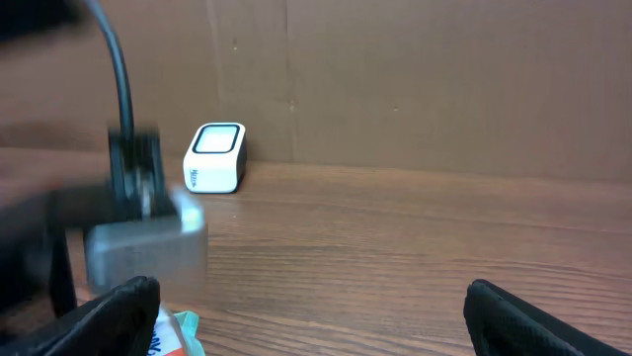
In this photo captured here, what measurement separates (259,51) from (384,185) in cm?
32.6

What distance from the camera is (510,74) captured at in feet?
1.656

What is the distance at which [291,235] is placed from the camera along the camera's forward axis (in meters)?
0.427

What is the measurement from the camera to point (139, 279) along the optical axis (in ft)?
0.290

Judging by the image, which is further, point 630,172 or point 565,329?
point 630,172

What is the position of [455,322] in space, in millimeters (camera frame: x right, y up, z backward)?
(133, -136, -297)

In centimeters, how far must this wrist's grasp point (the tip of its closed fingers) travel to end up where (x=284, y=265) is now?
29.0

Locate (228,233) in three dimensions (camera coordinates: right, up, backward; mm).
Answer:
(-115, -77, -435)

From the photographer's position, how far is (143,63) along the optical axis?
2.073 ft

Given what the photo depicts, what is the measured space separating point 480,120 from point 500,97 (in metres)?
0.045

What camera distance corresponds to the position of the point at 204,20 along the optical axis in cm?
57.1

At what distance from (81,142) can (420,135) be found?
2.505 feet

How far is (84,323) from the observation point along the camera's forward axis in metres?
0.066

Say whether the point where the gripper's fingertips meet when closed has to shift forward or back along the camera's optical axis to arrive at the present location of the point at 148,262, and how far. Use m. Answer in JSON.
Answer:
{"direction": "forward", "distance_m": 0.035}

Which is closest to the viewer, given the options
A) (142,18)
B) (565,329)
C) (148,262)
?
(565,329)

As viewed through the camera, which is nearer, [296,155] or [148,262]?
[148,262]

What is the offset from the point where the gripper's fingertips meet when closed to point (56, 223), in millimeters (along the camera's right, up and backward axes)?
(-113, 14, -45)

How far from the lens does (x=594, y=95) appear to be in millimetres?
491

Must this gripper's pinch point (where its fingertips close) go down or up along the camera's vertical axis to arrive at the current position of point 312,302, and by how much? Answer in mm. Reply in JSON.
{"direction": "down", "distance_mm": 92}

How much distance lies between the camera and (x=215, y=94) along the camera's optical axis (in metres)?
0.627

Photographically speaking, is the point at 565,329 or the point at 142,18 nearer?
the point at 565,329

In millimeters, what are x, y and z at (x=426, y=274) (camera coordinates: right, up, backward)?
(126, -109, -356)

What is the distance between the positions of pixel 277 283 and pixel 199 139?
0.318 m

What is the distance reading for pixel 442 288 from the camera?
33.7 centimetres

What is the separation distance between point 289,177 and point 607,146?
1.737 feet

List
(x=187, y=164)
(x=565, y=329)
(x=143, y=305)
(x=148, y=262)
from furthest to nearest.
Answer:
(x=187, y=164) > (x=148, y=262) > (x=143, y=305) > (x=565, y=329)

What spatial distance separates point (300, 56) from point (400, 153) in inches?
9.91
